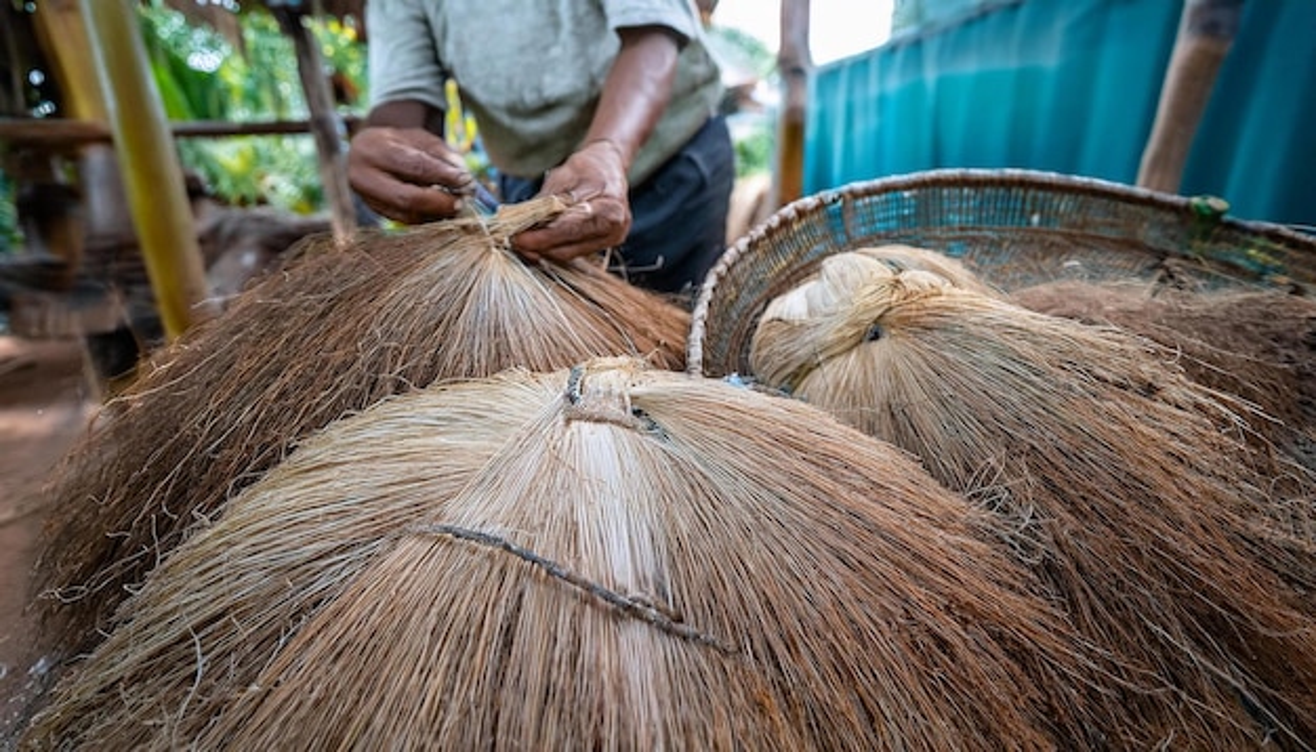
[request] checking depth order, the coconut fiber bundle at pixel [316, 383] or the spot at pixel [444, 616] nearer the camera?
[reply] The spot at pixel [444, 616]
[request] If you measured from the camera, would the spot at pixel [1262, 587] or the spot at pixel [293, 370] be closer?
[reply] The spot at pixel [1262, 587]
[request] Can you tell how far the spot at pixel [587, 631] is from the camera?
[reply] About 46.3 cm
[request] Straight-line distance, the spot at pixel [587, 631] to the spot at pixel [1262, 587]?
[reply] About 44.0 cm
